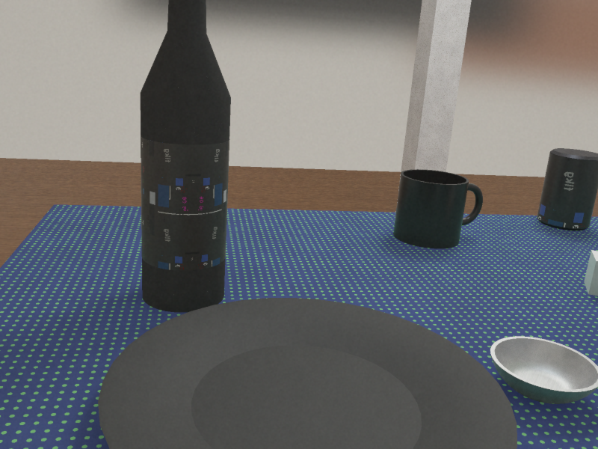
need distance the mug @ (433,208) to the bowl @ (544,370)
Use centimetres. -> 29.7
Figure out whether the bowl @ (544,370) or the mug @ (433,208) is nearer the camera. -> bowl
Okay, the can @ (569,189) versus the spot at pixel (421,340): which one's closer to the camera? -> spot at pixel (421,340)
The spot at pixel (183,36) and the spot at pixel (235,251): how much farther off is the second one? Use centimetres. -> 20.7
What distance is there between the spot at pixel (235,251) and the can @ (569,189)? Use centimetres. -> 49.6
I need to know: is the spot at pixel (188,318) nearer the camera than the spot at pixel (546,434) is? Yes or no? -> No.
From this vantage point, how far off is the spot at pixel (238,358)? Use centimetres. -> 44.5
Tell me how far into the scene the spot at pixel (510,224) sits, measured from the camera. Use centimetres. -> 87.0
